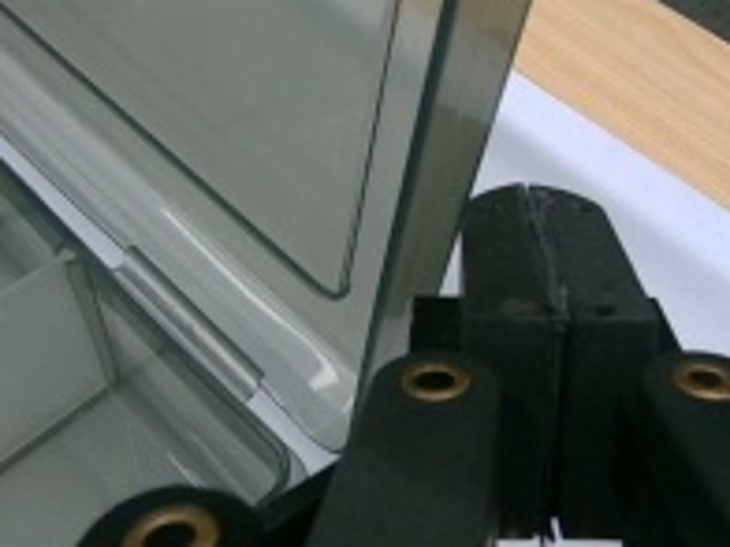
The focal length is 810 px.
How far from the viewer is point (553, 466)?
0.077 meters

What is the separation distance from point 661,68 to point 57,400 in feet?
0.698

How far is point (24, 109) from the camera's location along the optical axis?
14.4 cm

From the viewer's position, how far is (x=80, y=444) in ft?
0.499

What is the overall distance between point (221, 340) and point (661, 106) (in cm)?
18.8

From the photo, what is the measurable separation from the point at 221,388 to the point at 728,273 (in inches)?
5.01

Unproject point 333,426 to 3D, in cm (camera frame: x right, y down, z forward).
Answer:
(-0.3, 1.8, 10.0)

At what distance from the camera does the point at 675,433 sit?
2.38 inches

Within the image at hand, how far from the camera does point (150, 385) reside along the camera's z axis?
0.503 ft

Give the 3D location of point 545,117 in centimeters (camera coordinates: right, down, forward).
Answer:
(4.9, -4.2, 21.2)

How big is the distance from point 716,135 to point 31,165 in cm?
20.1

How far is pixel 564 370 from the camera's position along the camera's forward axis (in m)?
0.074

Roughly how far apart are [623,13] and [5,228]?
216mm

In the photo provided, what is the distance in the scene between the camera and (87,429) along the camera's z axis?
153 mm

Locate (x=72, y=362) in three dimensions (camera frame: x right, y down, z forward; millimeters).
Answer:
(-48, 15, 144)

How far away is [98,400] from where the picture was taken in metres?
0.157

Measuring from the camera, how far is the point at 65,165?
5.42 inches
